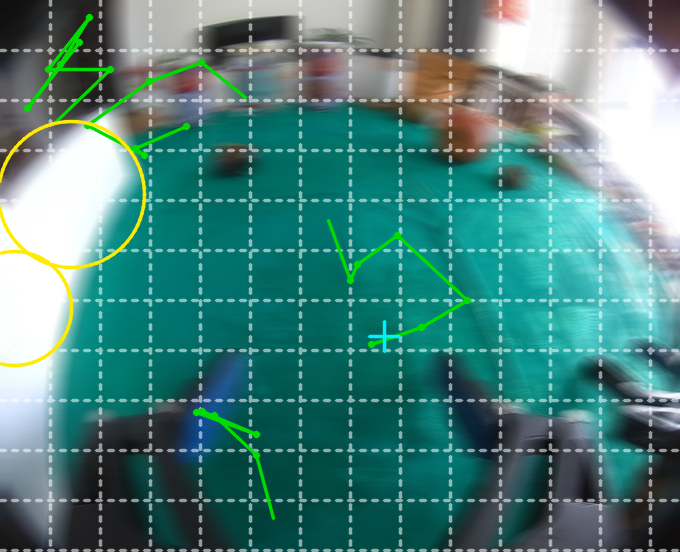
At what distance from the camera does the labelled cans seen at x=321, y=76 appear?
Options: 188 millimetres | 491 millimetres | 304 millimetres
304 millimetres
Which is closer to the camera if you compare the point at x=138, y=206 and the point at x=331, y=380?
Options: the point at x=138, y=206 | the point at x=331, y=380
the point at x=331, y=380
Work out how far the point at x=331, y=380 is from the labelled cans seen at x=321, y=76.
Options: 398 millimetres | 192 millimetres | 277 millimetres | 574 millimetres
398 millimetres
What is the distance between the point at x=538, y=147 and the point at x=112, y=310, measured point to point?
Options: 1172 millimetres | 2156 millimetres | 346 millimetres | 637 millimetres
637 millimetres
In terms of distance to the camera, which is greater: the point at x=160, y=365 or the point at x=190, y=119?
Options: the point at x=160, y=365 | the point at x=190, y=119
the point at x=190, y=119
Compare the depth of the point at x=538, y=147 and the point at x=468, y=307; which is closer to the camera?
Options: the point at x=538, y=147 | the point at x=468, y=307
the point at x=468, y=307
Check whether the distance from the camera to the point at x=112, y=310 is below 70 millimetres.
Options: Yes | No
No
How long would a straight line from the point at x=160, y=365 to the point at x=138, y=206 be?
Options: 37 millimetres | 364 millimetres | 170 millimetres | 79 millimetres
170 millimetres
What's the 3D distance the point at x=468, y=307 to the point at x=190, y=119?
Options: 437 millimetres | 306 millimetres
437 millimetres
